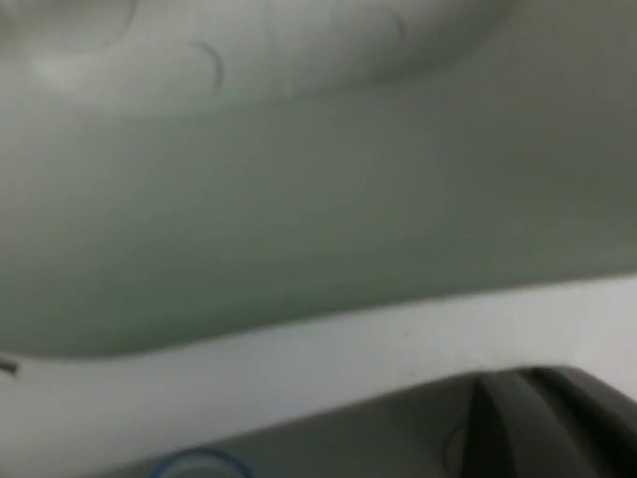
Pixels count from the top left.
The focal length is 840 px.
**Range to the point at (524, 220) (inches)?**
about 2.7 in

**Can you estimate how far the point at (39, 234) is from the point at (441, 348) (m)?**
about 0.067 m

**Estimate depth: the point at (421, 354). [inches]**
about 4.7 in

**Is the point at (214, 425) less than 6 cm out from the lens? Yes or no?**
no

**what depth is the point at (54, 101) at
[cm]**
about 9.9 cm

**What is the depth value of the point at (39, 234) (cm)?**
about 6.9 cm

